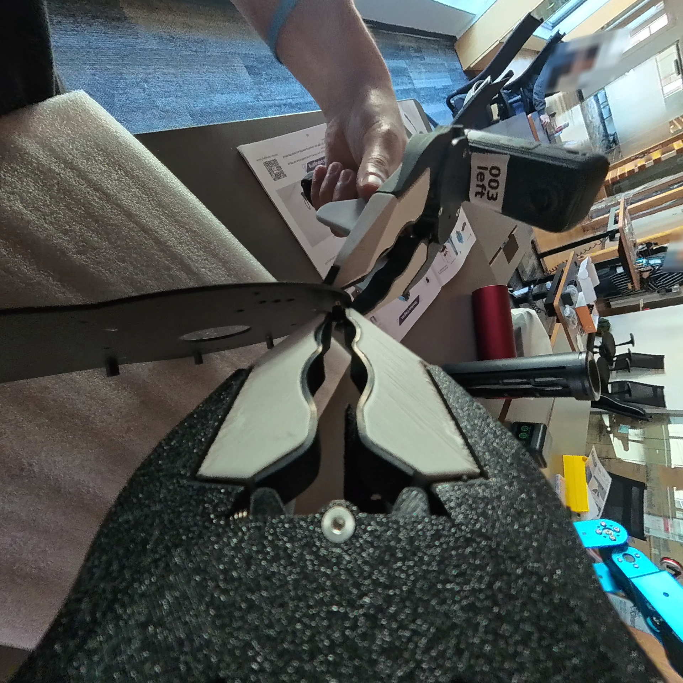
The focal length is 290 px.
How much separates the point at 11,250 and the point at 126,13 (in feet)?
6.24

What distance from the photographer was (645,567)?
0.23 metres

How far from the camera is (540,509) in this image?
0.06 meters

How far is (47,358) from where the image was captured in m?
0.13

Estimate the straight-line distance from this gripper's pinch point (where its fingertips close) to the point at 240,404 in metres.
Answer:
0.08

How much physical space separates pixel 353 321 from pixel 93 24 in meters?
1.95

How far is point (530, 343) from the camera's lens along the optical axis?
566mm

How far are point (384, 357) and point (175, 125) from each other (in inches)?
69.09

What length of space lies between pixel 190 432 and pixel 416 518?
0.187ft

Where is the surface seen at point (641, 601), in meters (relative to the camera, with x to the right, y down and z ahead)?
(0.236, 0.204, 0.226)

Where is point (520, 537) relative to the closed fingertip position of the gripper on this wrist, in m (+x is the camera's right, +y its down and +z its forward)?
(0.034, 0.052, -0.099)

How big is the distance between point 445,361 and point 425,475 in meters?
0.43

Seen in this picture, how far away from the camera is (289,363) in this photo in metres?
0.10

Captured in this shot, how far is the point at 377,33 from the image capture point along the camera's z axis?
2.53 meters

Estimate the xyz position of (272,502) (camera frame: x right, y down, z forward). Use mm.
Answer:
(-14, 33, 58)

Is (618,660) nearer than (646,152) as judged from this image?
Yes

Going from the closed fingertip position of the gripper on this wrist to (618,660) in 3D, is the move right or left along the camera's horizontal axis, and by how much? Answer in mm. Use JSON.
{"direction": "right", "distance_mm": 40}

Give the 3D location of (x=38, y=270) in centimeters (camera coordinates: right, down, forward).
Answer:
(-18.9, -4.4, 17.9)

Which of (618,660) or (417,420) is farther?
(417,420)

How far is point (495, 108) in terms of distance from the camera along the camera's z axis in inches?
116.99

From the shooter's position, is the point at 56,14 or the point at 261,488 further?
the point at 56,14

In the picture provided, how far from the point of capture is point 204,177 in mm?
260

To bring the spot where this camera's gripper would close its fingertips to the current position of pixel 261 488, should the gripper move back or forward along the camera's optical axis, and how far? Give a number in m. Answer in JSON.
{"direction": "back", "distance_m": 0.090}

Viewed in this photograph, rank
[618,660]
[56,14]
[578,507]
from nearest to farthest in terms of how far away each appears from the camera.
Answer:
[618,660]
[56,14]
[578,507]

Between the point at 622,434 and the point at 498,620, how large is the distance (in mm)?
5978

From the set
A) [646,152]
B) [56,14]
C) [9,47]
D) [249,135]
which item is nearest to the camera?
[9,47]

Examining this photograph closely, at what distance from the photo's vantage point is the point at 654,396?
405.1 centimetres
